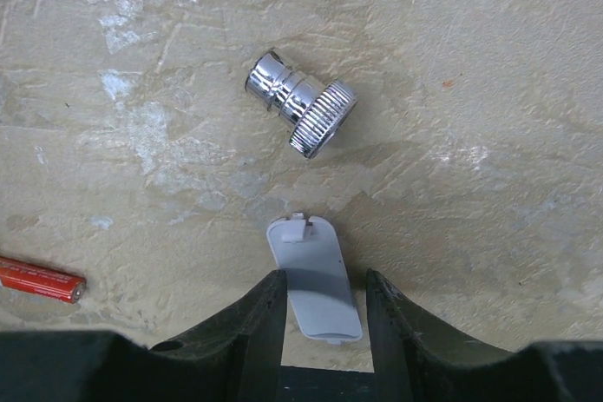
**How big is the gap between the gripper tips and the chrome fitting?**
2.9 inches, roughly.

